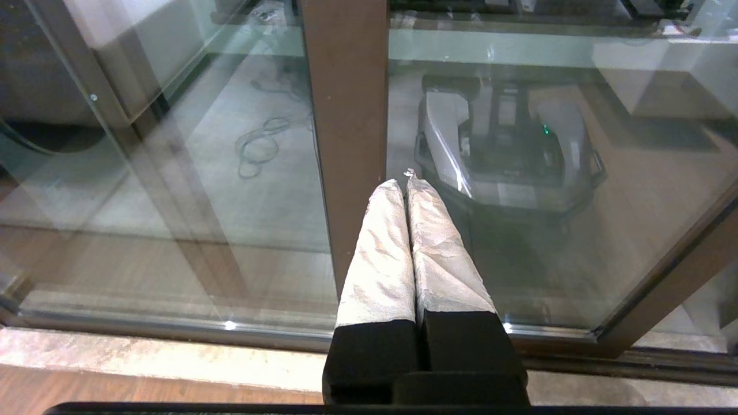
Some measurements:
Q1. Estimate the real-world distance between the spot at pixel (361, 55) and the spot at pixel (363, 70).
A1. 0.3 in.

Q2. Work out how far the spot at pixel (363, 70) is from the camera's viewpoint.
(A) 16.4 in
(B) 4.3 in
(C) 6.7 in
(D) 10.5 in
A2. C

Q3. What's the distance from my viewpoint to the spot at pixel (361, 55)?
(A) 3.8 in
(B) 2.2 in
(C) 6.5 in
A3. C

